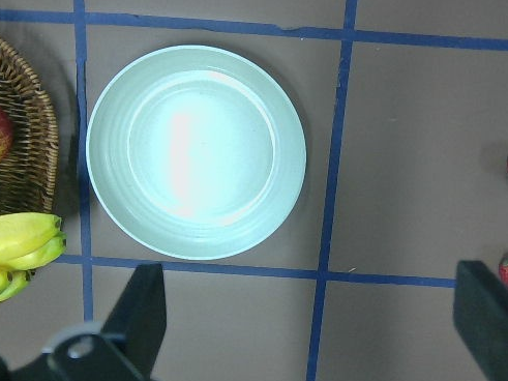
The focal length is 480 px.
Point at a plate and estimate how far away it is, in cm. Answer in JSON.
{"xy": [196, 138], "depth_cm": 44.7}
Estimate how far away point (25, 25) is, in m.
0.430
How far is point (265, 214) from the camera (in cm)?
45.5
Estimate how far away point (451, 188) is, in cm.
46.5
